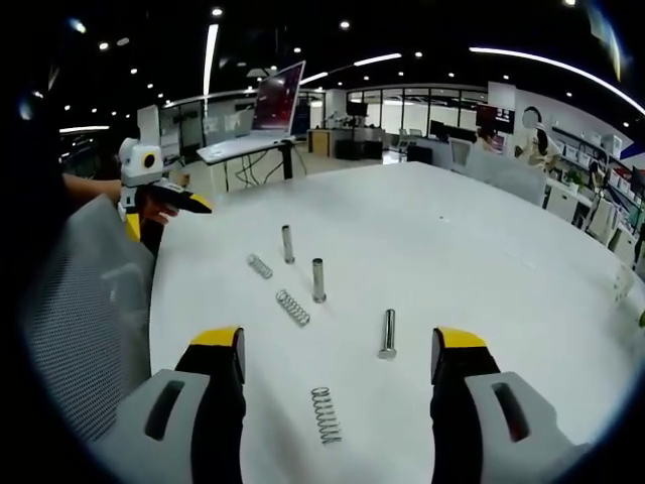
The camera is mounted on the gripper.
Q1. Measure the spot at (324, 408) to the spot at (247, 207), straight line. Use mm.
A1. 481 mm

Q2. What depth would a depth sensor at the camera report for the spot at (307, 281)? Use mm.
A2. 281 mm

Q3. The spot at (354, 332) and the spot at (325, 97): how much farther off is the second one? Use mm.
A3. 4655 mm

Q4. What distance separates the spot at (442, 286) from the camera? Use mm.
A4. 263 mm

